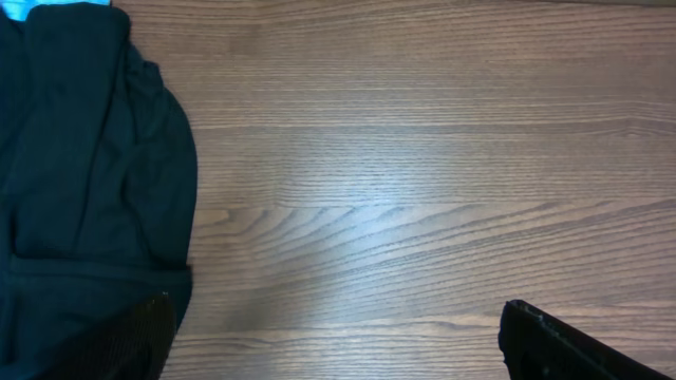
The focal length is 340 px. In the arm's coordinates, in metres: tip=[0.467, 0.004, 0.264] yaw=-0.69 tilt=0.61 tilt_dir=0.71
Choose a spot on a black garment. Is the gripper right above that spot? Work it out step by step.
Black garment: pixel (99, 159)
Going straight down, the gripper lands at: (306, 260)
Error right in the picture ≈ -0.195 m
Error up in the picture ≈ 0.092 m
Picture right, in the arm's axes = (cos(yaw), sin(yaw)) = (cos(-0.69), sin(-0.69)) = (0.771, -0.637)
Picture up, in the arm's axes = (-sin(yaw), cos(yaw)) = (0.637, 0.771)
Move = error right × picture right + error up × picture up = -0.195 × (0.771, -0.637) + 0.092 × (0.637, 0.771) = (-0.092, 0.195) m
Goal = tip + move = (0.467, 0.004) + (-0.092, 0.195) = (0.375, 0.199) m
Length of the move = √((-0.092)² + 0.195²) = 0.216 m
Lined up (within 0.02 m)? 0.216 ≥ 0.02, so no
